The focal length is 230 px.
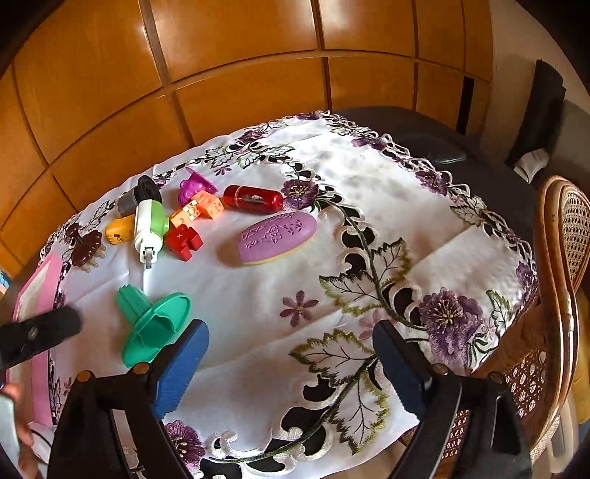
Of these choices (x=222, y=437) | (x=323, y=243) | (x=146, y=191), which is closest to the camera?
(x=222, y=437)

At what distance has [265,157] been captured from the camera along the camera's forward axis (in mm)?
328

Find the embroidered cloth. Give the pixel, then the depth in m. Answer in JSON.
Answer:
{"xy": [369, 177], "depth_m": 0.267}

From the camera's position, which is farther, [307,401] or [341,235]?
[341,235]

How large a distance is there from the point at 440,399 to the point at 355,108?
61.5cm

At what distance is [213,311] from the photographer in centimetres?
17.5

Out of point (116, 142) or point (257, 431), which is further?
point (116, 142)

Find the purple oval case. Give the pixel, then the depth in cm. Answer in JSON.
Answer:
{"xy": [277, 236], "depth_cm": 18.6}

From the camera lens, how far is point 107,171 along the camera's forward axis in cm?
39.8

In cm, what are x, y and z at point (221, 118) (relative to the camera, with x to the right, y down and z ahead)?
(-16.7, -33.4, 45.4)

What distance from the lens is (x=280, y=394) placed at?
0.13 metres

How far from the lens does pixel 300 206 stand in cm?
24.3

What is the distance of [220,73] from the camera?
1.207 ft

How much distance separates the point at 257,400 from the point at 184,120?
0.56m

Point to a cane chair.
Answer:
(564, 265)

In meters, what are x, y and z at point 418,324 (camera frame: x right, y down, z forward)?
(0.093, 0.049, 0.141)

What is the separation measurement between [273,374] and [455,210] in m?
0.26

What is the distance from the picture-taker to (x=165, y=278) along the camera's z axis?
0.20 m

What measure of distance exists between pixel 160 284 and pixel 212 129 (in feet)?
1.43

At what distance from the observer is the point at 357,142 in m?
0.34
